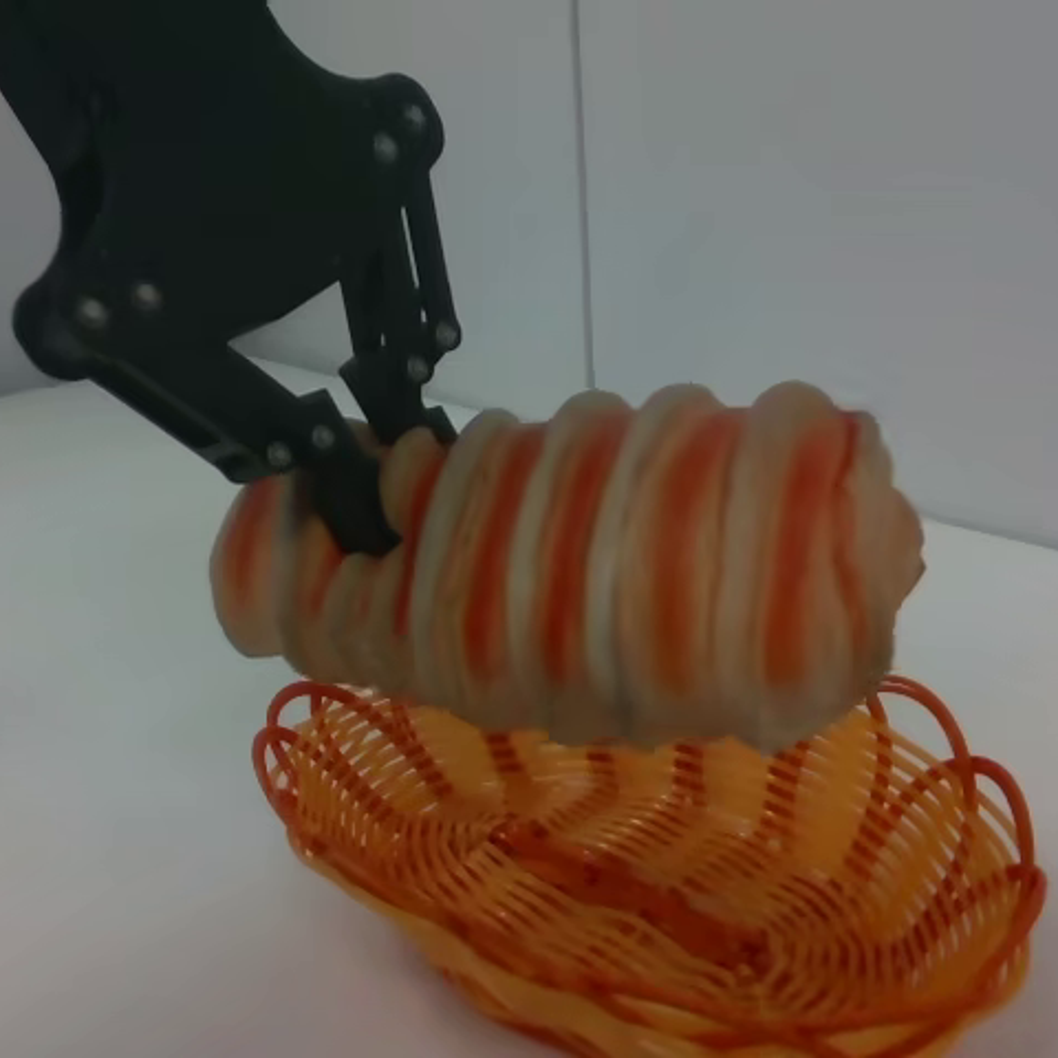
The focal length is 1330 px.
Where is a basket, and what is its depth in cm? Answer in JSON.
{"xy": [832, 898], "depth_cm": 31.6}
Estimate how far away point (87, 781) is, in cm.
42.4
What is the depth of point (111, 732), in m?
0.452
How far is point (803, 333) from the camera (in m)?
0.570
